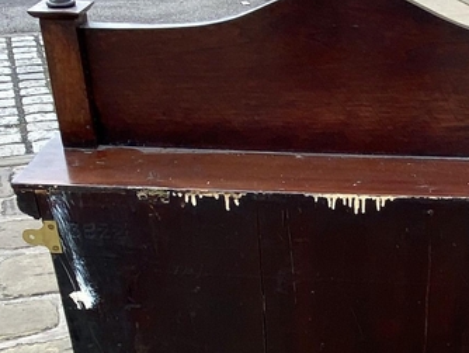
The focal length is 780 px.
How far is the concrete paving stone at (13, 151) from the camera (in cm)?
446.5
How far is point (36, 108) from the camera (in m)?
5.020
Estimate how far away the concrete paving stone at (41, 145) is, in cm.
454.3
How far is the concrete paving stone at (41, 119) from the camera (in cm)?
486.7
